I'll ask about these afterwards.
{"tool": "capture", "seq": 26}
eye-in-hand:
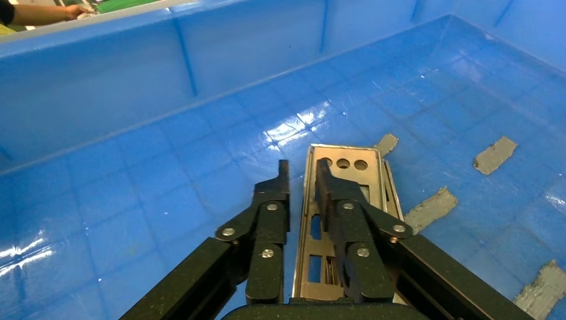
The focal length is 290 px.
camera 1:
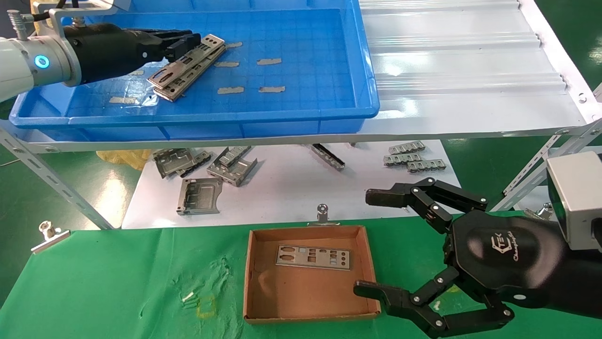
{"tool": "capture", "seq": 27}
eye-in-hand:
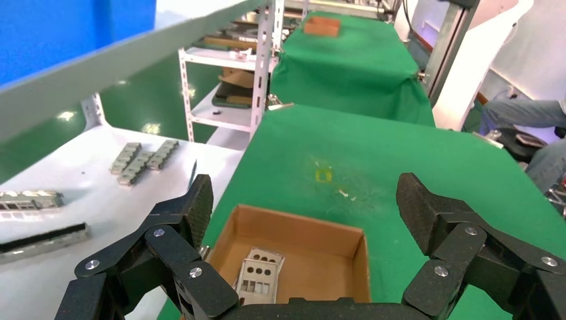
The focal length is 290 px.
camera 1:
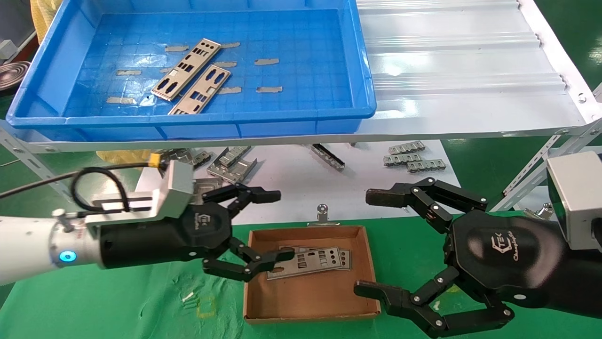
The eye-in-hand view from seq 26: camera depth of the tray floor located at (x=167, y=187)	19 centimeters
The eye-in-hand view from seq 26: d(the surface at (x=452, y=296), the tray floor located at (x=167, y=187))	16 centimeters
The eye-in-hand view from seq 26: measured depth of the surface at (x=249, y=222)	11 centimeters
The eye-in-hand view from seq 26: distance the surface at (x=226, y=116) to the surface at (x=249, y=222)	13 centimeters
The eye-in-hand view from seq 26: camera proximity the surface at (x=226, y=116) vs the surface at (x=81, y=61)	the surface at (x=81, y=61)
